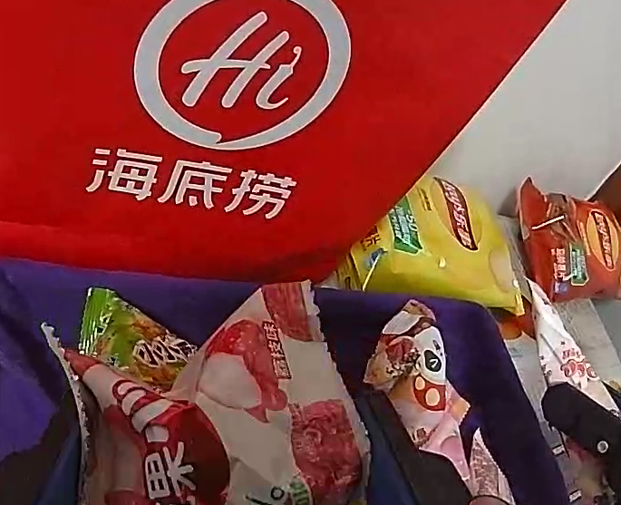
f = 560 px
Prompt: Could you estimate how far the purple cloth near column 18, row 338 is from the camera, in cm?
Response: 22.4

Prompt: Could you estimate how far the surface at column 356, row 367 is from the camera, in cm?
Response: 33.1

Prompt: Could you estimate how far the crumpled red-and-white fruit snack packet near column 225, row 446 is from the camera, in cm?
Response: 9.7

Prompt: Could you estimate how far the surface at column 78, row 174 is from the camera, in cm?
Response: 22.2

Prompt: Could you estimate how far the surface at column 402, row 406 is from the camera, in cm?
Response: 28.9

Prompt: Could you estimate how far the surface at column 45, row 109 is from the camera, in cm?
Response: 19.1

